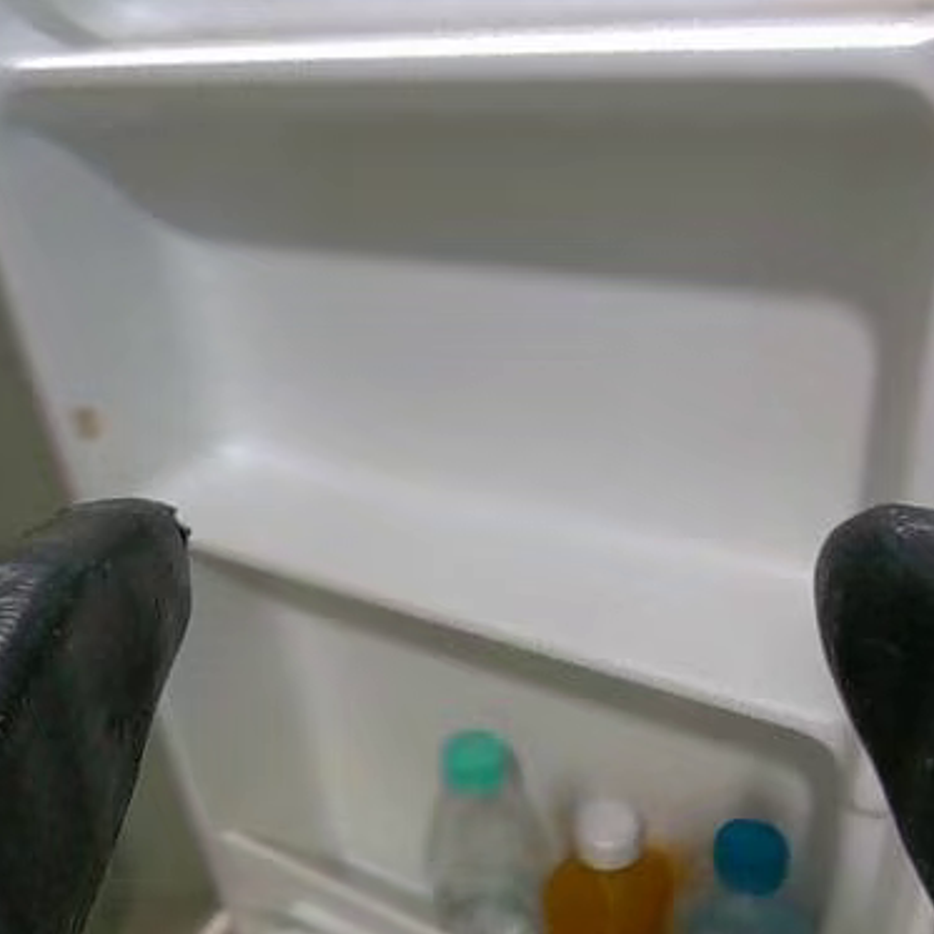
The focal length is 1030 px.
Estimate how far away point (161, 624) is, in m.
0.096
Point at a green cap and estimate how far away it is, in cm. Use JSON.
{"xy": [474, 759], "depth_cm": 53.7}
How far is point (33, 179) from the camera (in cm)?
46.9
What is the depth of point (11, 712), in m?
0.064
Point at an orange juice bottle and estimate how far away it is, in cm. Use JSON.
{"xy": [609, 897], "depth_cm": 48.1}
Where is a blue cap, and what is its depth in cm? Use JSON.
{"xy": [747, 850], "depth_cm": 42.1}
